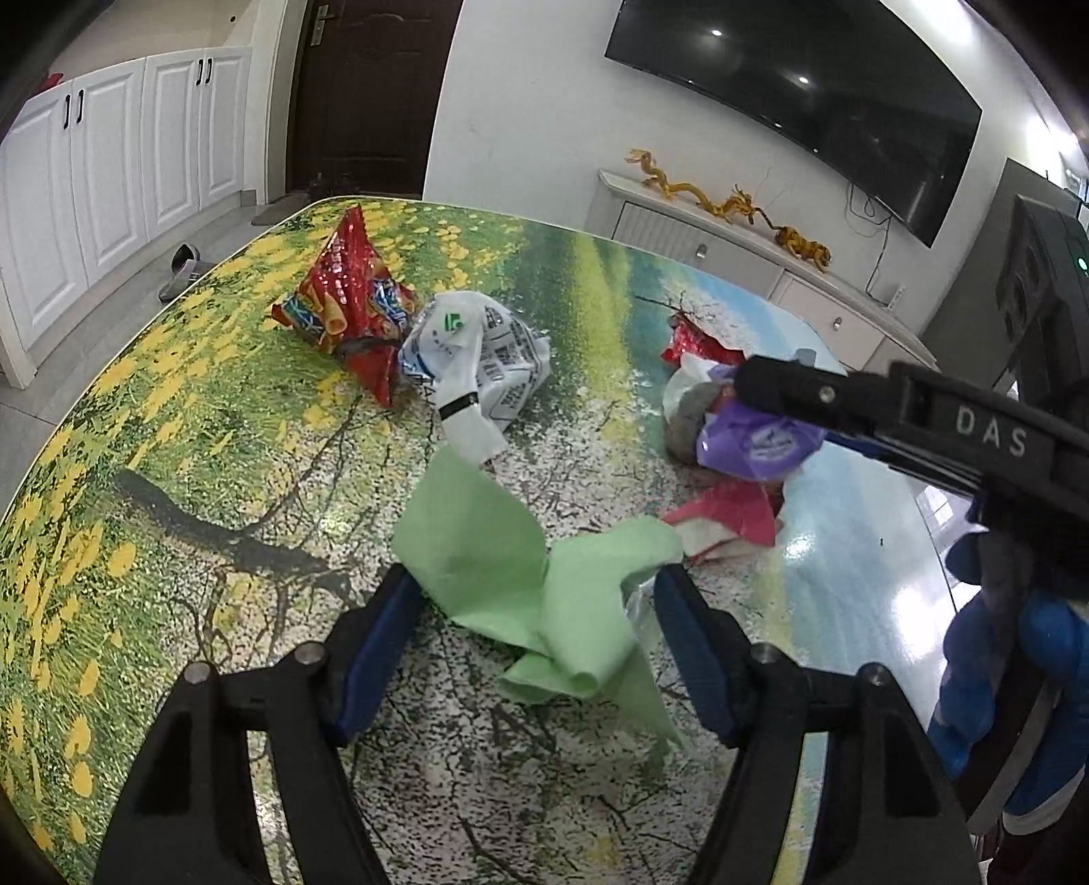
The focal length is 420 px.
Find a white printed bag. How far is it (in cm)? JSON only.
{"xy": [476, 361], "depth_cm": 15.6}
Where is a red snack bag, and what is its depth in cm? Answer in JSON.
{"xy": [339, 307], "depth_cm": 15.2}
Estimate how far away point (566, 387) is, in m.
0.212
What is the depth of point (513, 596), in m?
0.116
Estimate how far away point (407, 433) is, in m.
0.168
